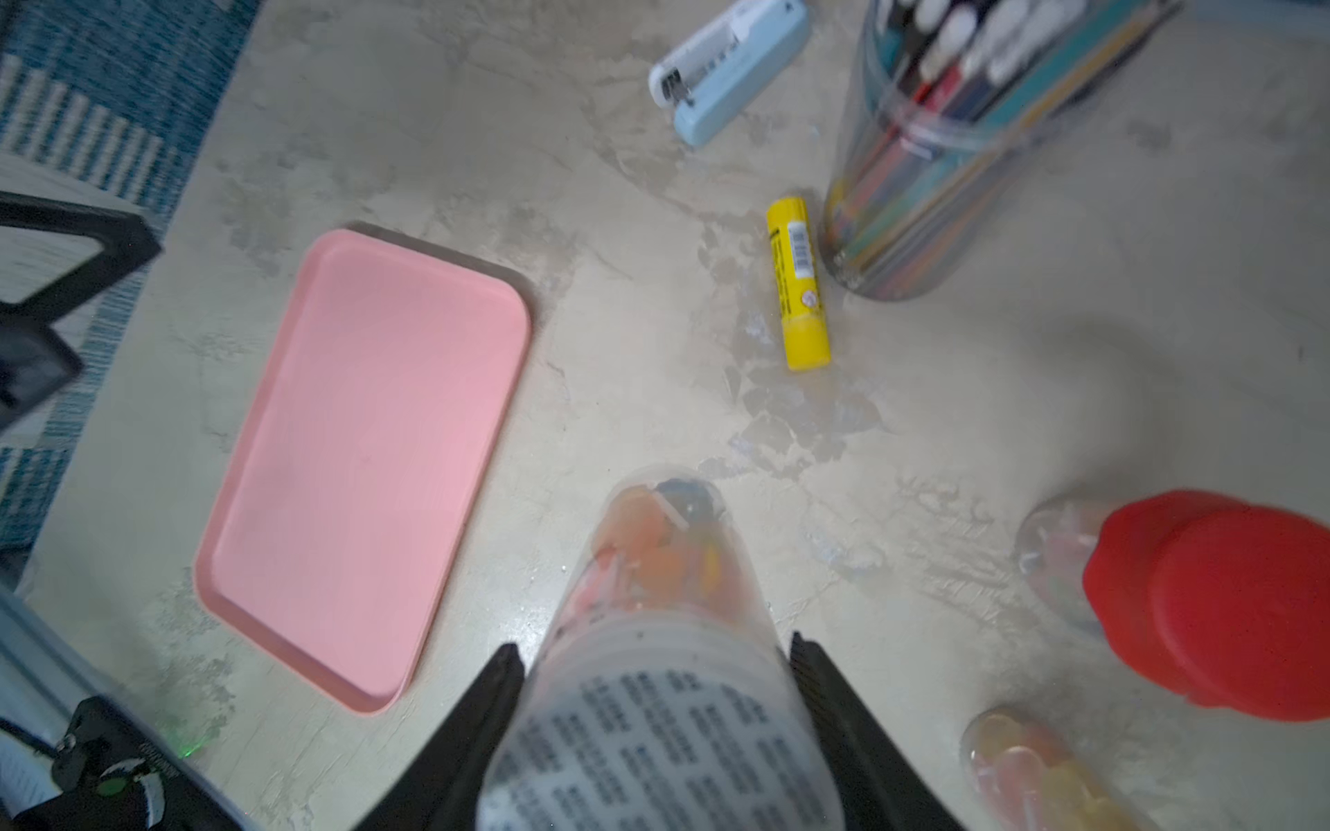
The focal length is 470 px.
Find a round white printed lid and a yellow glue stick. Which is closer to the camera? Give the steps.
Round white printed lid: pixel (741, 760), depth ≈ 5.8 cm
Yellow glue stick: pixel (787, 217), depth ≈ 28.9 cm
Depths: 5.8 < 28.9
Answer: round white printed lid
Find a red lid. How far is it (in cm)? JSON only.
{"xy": [1207, 573], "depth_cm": 16.4}
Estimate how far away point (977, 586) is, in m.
0.27
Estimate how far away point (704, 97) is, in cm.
30.8
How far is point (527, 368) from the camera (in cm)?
34.6
